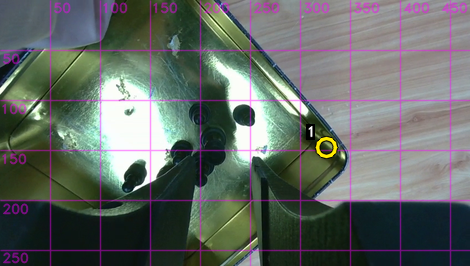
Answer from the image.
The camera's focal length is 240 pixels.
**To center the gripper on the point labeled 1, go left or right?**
right

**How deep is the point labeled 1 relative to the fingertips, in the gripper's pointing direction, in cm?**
1.8

